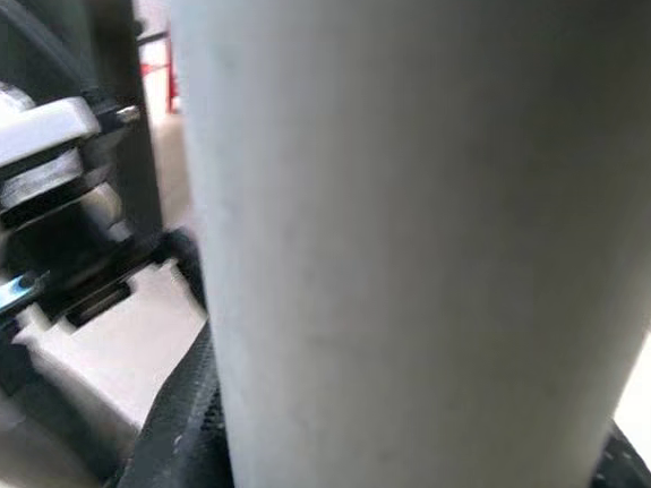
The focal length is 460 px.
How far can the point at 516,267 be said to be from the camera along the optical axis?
4.8cm

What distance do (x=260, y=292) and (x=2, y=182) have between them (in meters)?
0.130

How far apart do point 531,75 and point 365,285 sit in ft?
0.084

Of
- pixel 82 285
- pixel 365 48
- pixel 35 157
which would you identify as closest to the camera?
pixel 365 48

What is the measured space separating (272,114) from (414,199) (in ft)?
0.054

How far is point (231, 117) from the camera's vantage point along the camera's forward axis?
0.155 feet

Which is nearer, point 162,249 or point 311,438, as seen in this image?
point 311,438

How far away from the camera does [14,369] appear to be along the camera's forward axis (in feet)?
0.576

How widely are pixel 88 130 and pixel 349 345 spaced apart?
135 millimetres

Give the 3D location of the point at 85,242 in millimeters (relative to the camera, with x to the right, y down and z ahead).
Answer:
(-101, 0, 191)

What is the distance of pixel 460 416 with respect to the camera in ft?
0.182

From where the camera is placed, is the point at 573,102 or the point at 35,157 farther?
the point at 35,157

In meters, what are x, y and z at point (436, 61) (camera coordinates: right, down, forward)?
(0.010, -0.016, 0.040)

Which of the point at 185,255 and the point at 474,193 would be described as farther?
the point at 185,255

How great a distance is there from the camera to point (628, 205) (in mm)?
47

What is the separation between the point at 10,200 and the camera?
0.154 m

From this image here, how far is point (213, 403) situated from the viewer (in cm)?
6.6

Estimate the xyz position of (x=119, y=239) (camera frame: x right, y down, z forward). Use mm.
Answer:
(-90, -2, 198)

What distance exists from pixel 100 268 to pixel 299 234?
178 millimetres

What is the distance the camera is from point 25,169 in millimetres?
140

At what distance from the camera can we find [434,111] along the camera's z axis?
42 millimetres

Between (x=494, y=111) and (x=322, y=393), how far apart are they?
0.121 ft

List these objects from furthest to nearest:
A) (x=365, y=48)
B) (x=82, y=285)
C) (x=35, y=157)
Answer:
(x=82, y=285) > (x=35, y=157) > (x=365, y=48)
